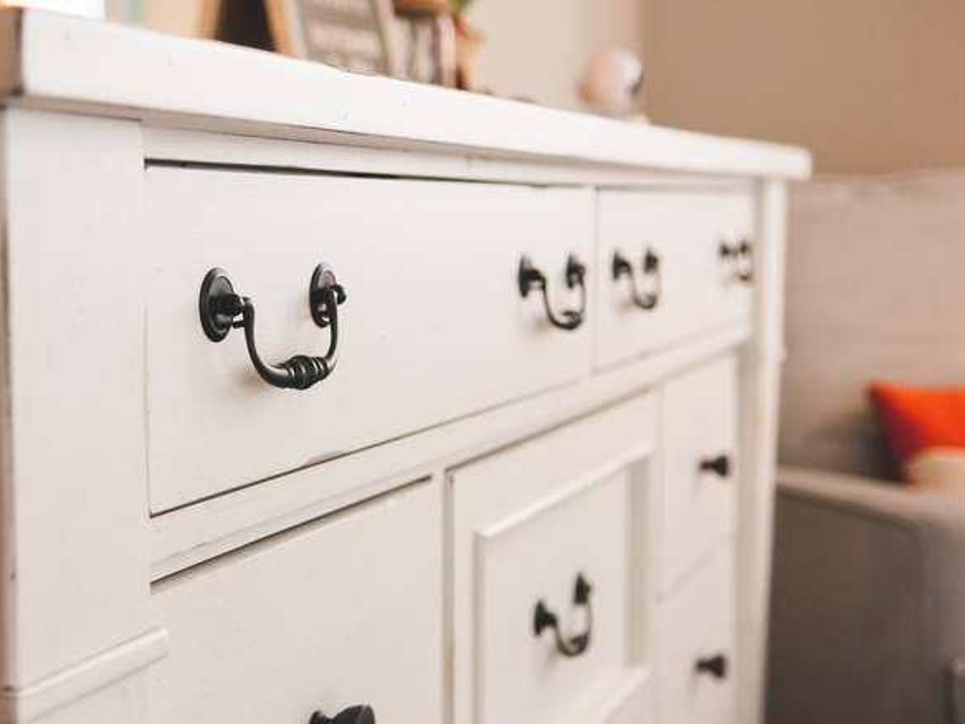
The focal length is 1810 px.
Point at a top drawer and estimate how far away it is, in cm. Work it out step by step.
Position in the image: (387, 316)
Edge pixels: (149, 362), (592, 250)
Size in the image = √((592 − 149)² + (362 − 250)²) = 457 px
True size ≈ 31.3 cm
Depth = focal length × true size ÷ size in the image = 1810 × 31.3 ÷ 457 = 124.0 cm
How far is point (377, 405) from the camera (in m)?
1.280
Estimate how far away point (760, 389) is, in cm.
233.1
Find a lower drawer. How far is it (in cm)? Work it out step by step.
Position in the image: (698, 466)
Edge pixels: (675, 584), (708, 364)
Size in the image = √((708 − 675)² + (584 − 364)²) = 222 px
True size ≈ 25.9 cm
Depth = focal length × true size ÷ size in the image = 1810 × 25.9 ÷ 222 = 211.2 cm
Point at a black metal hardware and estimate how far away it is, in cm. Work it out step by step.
Position in the image: (242, 308)
Edge pixels: (200, 303), (337, 346)
Size in the image = √((337 − 200)² + (346 − 303)²) = 144 px
True size ≈ 8.8 cm
Depth = focal length × true size ÷ size in the image = 1810 × 8.8 ÷ 144 = 110.6 cm
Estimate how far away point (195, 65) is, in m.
1.023
